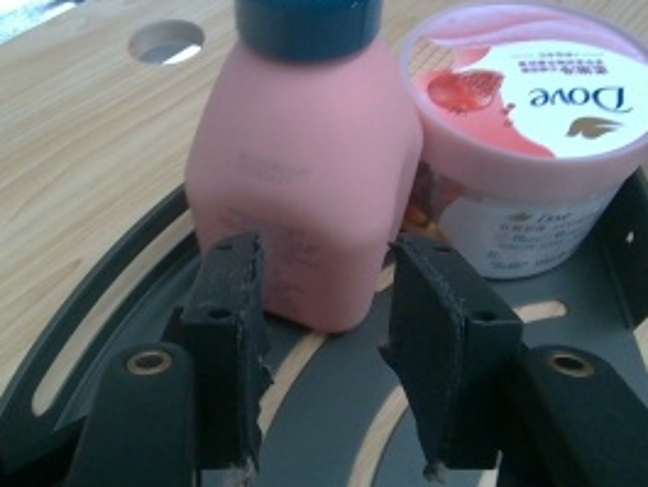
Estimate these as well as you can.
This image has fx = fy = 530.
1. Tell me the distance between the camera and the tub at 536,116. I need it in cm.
About 18.8 cm
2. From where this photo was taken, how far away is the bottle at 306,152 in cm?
About 14.4 cm
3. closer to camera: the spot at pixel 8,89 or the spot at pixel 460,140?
The spot at pixel 460,140
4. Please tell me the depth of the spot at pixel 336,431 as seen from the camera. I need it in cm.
About 19.0 cm
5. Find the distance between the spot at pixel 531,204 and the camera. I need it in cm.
About 19.1 cm
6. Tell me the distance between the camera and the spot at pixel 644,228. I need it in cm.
About 21.0 cm
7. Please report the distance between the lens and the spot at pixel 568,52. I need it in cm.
About 20.9 cm
